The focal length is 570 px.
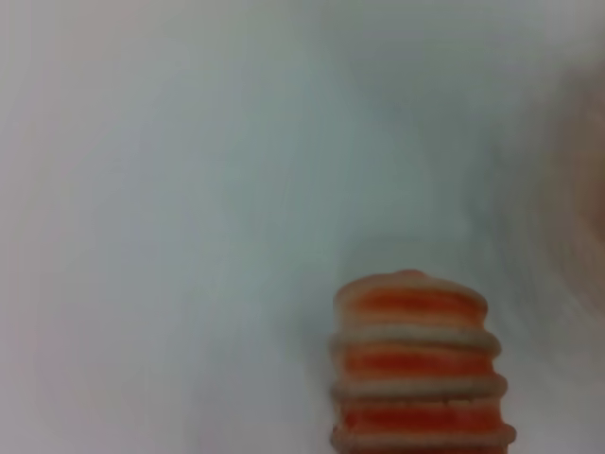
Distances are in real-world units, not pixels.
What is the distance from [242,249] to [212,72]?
0.092 meters

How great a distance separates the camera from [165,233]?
25.9 centimetres

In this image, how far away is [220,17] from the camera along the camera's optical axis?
0.968 ft

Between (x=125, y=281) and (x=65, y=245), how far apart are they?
0.103 feet

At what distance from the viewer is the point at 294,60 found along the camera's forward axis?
289mm

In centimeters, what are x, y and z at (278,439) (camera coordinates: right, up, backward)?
(-0.7, -8.5, -23.4)

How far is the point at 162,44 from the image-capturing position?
11.38 inches

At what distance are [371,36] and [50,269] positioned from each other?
0.625ft

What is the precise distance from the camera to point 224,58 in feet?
0.945

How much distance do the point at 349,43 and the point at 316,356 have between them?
0.157 m

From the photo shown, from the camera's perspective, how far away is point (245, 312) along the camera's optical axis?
0.817 feet

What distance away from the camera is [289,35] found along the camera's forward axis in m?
0.293

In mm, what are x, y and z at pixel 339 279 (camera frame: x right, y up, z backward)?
(19, -22, -256)

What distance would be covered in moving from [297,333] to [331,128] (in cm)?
10.1

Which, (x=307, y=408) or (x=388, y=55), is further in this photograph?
(x=388, y=55)

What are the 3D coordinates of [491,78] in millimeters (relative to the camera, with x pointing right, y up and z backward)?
(98, 76, -291)

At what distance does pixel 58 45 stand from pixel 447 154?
7.80 inches

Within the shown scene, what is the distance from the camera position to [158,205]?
262 mm

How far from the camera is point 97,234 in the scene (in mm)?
257
